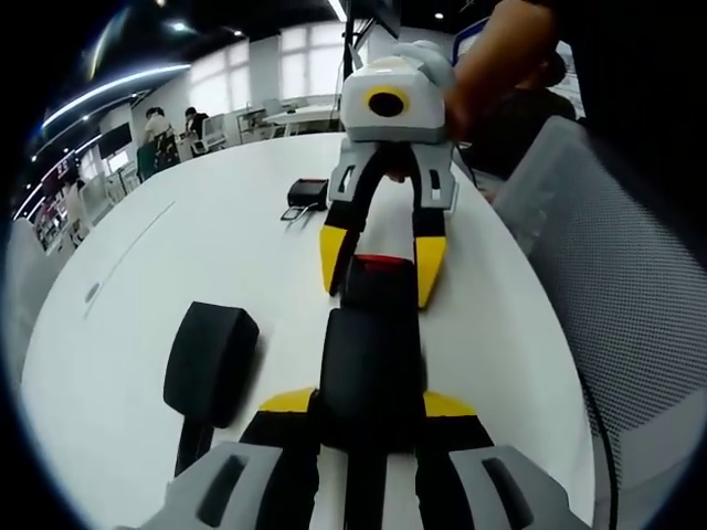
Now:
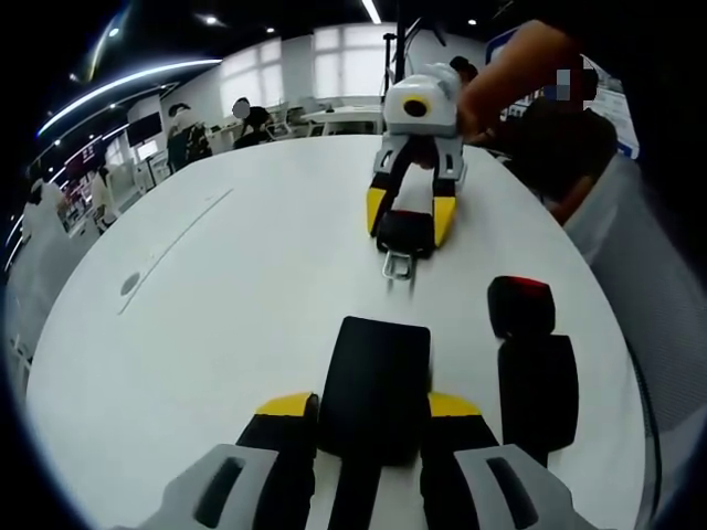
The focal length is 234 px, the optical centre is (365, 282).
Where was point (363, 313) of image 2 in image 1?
[230, 300]
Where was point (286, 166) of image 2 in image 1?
[223, 173]
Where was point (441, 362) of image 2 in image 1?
[279, 343]
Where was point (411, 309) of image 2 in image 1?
[268, 295]
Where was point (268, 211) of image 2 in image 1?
[193, 219]
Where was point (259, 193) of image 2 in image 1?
[192, 203]
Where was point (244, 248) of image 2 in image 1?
[168, 254]
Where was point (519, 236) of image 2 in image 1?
hidden
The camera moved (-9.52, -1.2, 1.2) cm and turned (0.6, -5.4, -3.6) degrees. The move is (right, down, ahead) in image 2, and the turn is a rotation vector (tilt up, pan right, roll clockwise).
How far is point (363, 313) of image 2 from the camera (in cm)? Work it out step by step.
Match in image 1: (230, 300)
Lens distortion: too large to triangulate
Depth ≈ 16.8 cm
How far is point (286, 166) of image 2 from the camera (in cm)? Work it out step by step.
Match in image 1: (223, 173)
Lens distortion: too large to triangulate
Depth ≈ 43.1 cm
